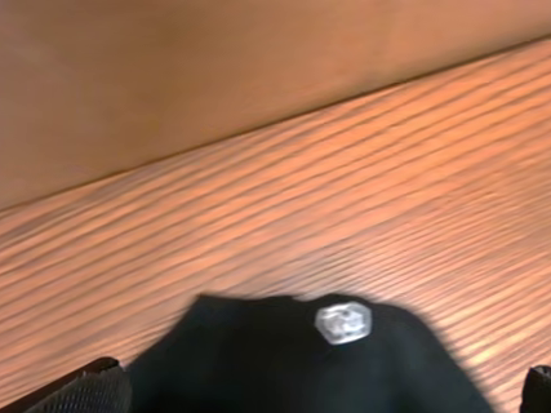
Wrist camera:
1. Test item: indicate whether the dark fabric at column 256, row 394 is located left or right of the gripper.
left
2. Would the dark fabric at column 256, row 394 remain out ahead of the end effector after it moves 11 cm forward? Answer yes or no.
No.
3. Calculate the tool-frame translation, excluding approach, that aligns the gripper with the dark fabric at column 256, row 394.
Left: 3.0 cm; down: 7.2 cm.
